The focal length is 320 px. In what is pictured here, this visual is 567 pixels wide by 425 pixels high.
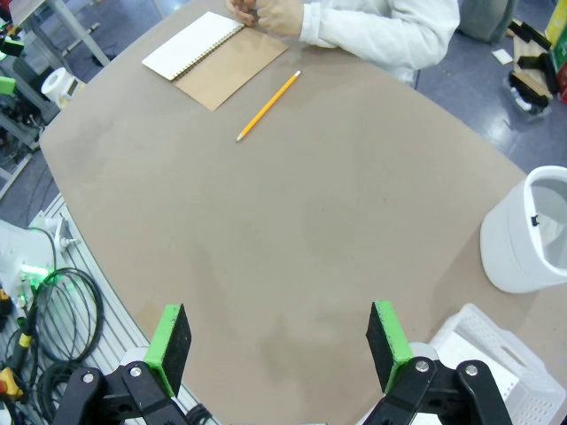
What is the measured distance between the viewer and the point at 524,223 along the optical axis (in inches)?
11.01

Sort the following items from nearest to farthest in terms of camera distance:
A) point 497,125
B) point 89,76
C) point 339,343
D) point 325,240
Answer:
point 339,343
point 325,240
point 497,125
point 89,76

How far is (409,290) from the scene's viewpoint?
402 millimetres

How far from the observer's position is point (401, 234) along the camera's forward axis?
1.406 ft

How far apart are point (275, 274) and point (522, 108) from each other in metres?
1.726

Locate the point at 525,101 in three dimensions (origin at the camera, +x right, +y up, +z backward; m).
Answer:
(1.317, 0.648, -1.316)

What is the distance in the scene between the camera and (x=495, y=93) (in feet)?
4.842

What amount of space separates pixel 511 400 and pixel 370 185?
0.388 meters

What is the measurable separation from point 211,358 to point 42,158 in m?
2.304

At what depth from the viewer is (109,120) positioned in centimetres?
59.4

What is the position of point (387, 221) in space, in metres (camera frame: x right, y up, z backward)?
(0.145, -0.002, -0.437)

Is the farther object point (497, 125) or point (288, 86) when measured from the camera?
point (497, 125)

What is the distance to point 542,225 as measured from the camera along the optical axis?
1.115ft

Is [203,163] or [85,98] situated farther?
[85,98]

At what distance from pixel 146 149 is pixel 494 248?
58.2 centimetres

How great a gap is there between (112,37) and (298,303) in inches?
115.60

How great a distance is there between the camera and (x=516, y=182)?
0.425 meters

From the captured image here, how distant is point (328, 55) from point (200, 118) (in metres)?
0.268

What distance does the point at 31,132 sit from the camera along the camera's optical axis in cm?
186.2

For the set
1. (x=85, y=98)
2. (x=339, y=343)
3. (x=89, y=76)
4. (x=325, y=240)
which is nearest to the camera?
(x=339, y=343)

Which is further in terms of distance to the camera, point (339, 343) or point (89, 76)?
point (89, 76)

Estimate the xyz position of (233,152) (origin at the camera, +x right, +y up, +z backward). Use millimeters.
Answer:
(-82, 109, -512)

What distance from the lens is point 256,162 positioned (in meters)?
0.499
